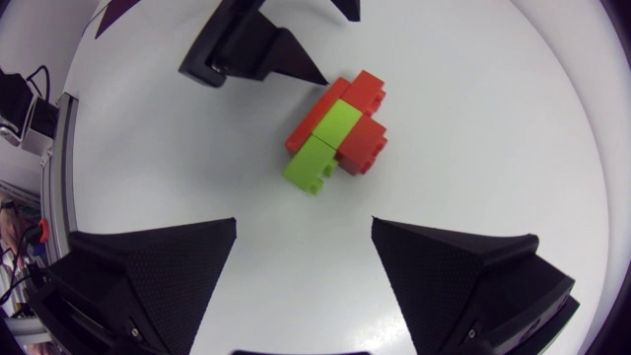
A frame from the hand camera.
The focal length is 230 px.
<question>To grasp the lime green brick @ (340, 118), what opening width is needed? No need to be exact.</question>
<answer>18 mm.</answer>
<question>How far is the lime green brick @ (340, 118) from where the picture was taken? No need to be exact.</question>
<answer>140 mm.</answer>
